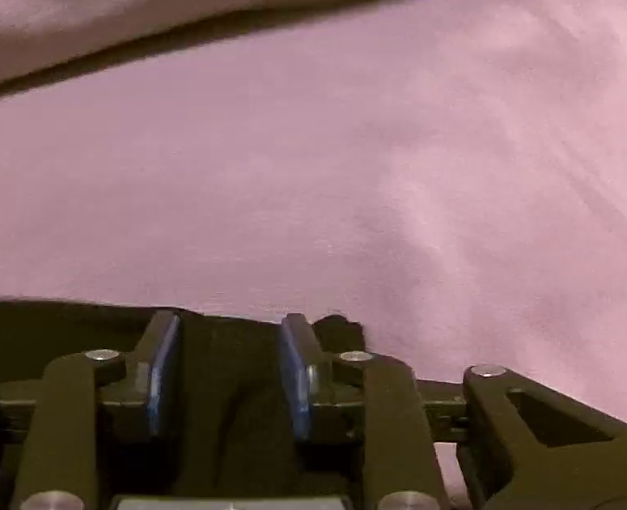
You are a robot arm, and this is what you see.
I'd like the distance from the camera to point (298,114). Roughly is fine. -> 25 cm
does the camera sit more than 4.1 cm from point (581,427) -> yes
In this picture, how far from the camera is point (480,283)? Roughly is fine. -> 18 cm
